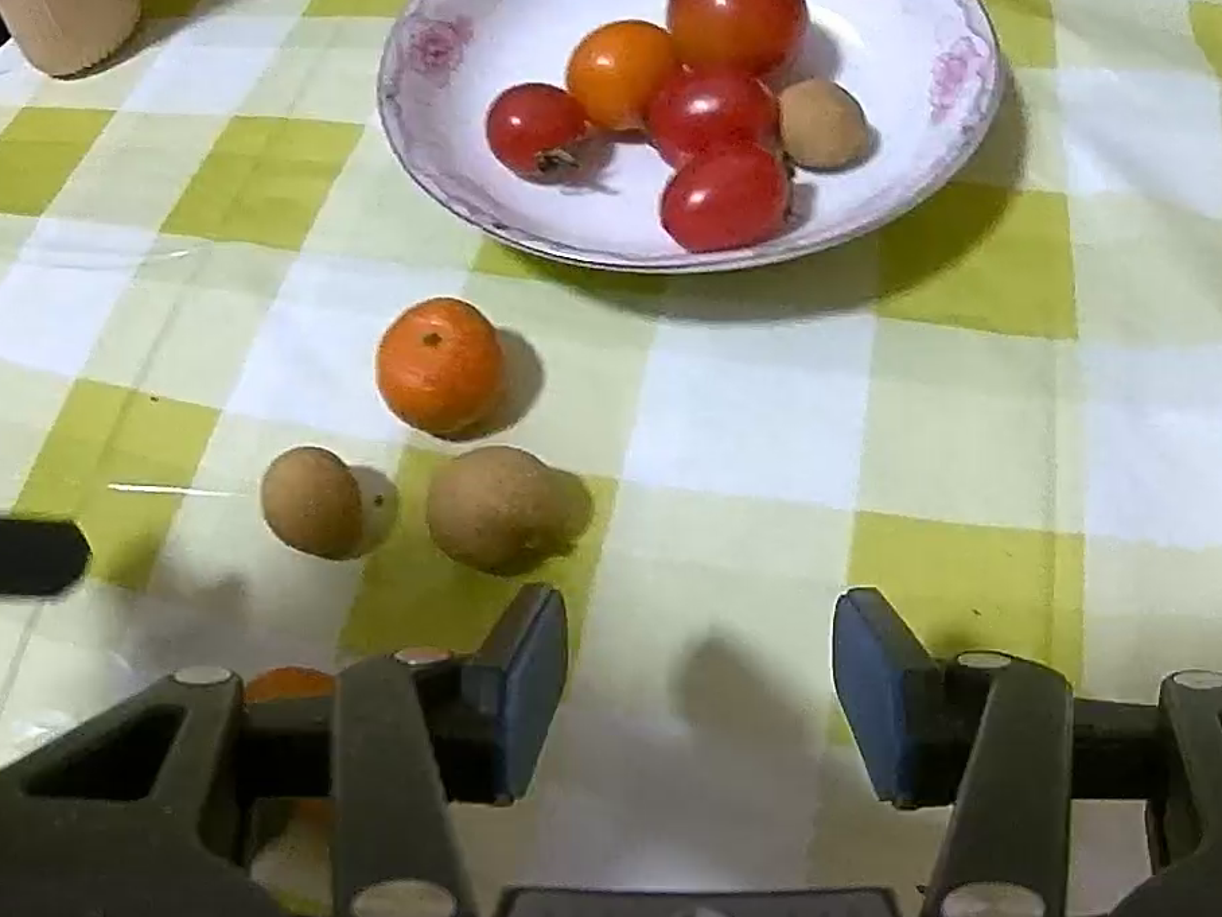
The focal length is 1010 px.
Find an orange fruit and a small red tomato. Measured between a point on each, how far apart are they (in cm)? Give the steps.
Orange fruit: at (436, 362), depth ≈ 23.4 cm
Small red tomato: at (728, 193), depth ≈ 25.0 cm
Gap in the image plane ≈ 8.2 cm
Depth gap = 25.0 - 23.4 = 1.6 cm
Total distance = √(gap in the image plane² + depth gap²) = √(8.2² + 1.6²) = 8.4 cm
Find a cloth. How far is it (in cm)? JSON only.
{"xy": [1170, 393], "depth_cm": 24.1}
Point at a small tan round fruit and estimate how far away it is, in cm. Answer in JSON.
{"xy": [310, 497], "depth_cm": 21.9}
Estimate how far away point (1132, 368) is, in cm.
24.8
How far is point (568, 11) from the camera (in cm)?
32.6
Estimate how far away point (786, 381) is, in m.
0.25
